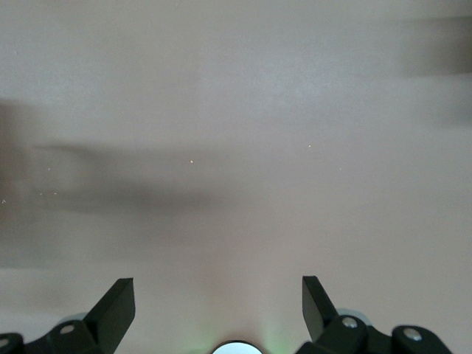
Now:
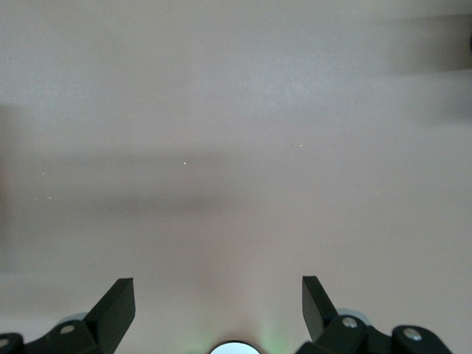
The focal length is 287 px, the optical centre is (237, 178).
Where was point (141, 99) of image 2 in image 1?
[149, 96]
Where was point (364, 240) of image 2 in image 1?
[371, 242]
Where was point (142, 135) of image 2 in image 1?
[149, 132]
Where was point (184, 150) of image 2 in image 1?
[191, 148]
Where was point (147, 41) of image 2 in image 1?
[157, 38]
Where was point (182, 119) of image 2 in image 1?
[190, 117]
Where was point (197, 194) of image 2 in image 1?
[203, 193]
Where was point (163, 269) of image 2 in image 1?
[167, 268]
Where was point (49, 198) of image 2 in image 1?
[54, 193]
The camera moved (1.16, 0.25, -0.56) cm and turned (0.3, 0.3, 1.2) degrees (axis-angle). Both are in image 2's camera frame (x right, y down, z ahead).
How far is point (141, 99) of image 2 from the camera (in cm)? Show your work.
Same point in image 1: (149, 96)
Lens distortion: small
Corrected for the turn = (149, 96) rotated by (-0.3, -0.3, -1.2) degrees = (146, 99)
Shift in x = 146 − 141 = 5 px, too small to triangulate
Estimated depth ≈ 57.6 cm
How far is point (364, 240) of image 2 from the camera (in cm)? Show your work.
Same point in image 1: (371, 242)
Lens distortion: small
Corrected for the turn = (371, 242) rotated by (-0.3, -0.3, -1.2) degrees = (371, 241)
Shift in x = 371 − 364 = 7 px, too small to triangulate
Estimated depth ≈ 63.3 cm
